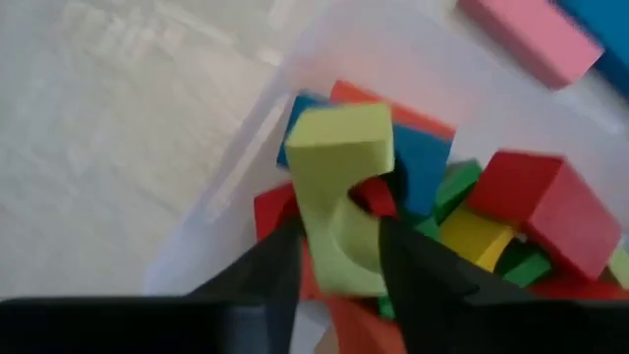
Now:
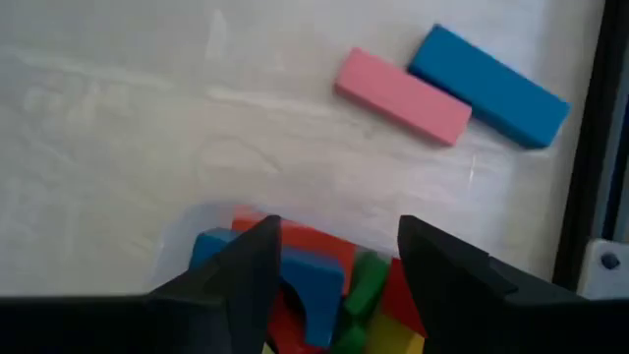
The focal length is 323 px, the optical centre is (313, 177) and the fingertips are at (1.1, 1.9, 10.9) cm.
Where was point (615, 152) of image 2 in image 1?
out of view
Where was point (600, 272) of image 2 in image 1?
out of view
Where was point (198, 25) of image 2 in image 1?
out of view
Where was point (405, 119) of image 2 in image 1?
[530, 41]
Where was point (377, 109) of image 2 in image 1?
[503, 27]
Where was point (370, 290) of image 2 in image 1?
[458, 189]
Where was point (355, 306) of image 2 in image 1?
[441, 197]
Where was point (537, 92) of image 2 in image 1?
out of view
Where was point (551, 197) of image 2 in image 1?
out of view
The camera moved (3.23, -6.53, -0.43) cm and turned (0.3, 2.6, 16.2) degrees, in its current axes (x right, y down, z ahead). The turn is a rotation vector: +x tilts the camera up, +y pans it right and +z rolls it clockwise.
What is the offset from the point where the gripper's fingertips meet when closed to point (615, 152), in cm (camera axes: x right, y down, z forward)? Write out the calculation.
Same point in image 1: out of view, so can't triangulate
Depth by eye ≈ 17.6 cm
Right of the camera ≈ 16.7 cm
Down from the camera ≈ -1.4 cm
From the fingertips = (right, down, depth) − fingertips = (16.7, -1.4, 17.6) − (1.1, 1.9, 10.9) = (15.6, -3.3, 6.7) cm
If I closed now, would that point be between the fingertips? no
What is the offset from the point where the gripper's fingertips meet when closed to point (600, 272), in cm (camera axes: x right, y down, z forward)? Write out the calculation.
Same point in image 1: out of view, so can't triangulate
Depth by eye ≈ 17.1 cm
Right of the camera ≈ 15.4 cm
Down from the camera ≈ 5.1 cm
From the fingertips = (right, down, depth) − fingertips = (15.4, 5.1, 17.1) − (1.1, 1.9, 10.9) = (14.3, 3.2, 6.2) cm
If I closed now, would that point be between the fingertips? no
